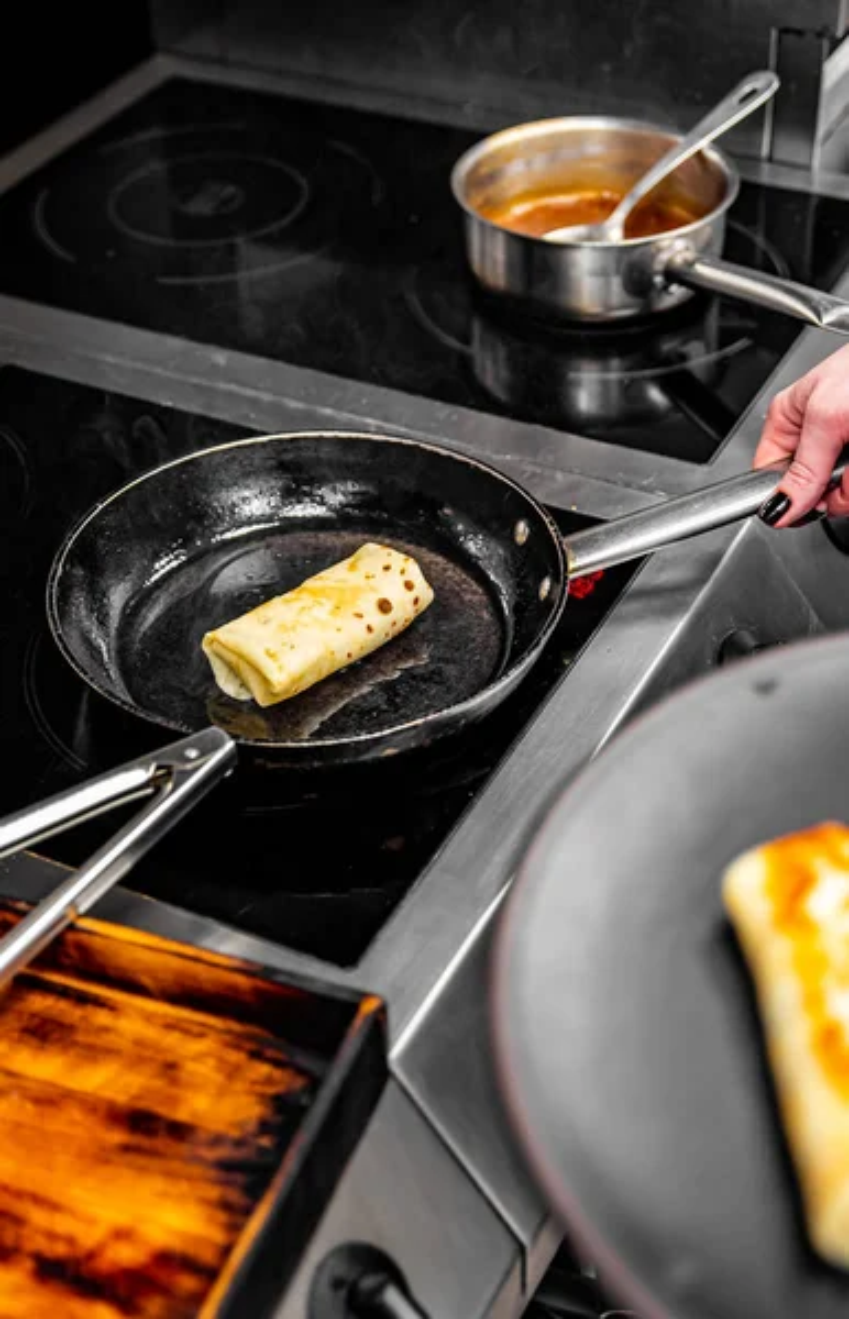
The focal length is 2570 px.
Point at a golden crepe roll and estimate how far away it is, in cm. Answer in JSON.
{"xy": [317, 625], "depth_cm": 127.3}
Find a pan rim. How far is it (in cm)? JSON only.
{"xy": [326, 741], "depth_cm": 116.9}
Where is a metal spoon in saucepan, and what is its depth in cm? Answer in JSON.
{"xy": [676, 157], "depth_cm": 157.7}
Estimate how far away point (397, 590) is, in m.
1.300
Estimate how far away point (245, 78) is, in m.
1.913
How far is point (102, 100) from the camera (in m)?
1.885
